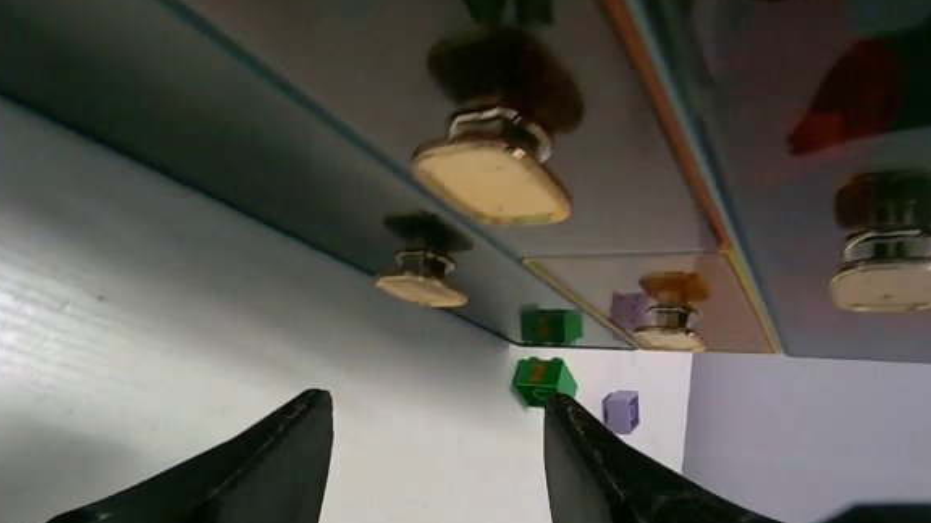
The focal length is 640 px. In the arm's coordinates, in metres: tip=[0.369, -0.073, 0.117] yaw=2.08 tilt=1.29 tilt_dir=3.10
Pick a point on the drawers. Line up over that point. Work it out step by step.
Drawers: pixel (325, 70)
Going straight down, the gripper lands at: (156, 397)
Gap right in the picture: about -0.036 m (as if seen from straight overhead; perspective puts the point's pixel right of the landing spot)
Gap up in the picture: about 0.067 m
Picture right, in the arm's axes = (cos(yaw), sin(yaw)) = (cos(2.08), sin(2.08)) = (-0.487, 0.873)
Picture up, in the arm's axes = (-sin(yaw), cos(yaw)) = (-0.873, -0.487)
Move = gap right * picture right + gap up * picture up = -0.036 * (-0.487, 0.873) + 0.067 * (-0.873, -0.487) = (-0.041, -0.064) m
New position = tip + move = (0.369, -0.073) + (-0.041, -0.064) = (0.328, -0.137) m
Length of the move = sqrt((-0.041)^2 + (-0.064)^2) = 0.076 m
Lined up before moving (within 0.02 m)? 0.076 >= 0.02, so no
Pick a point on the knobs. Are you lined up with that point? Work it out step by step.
Knobs: pixel (492, 176)
Going straight down, the gripper lands at: (156, 397)
Gap right in the picture: about -0.013 m (as if seen from straight overhead; perspective puts the point's pixel right of the landing spot)
Gap up in the picture: about 0.047 m
Picture right, in the arm's axes = (cos(yaw), sin(yaw)) = (cos(2.08), sin(2.08)) = (-0.487, 0.873)
Picture up, in the arm's axes = (-sin(yaw), cos(yaw)) = (-0.873, -0.487)
Move = gap right * picture right + gap up * picture up = -0.013 * (-0.487, 0.873) + 0.047 * (-0.873, -0.487) = (-0.035, -0.034) m
New position = tip + move = (0.369, -0.073) + (-0.035, -0.034) = (0.334, -0.107) m
Length of the move = sqrt((-0.035)^2 + (-0.034)^2) = 0.049 m
Lined up (within 0.02 m)? 0.049 >= 0.02, so no
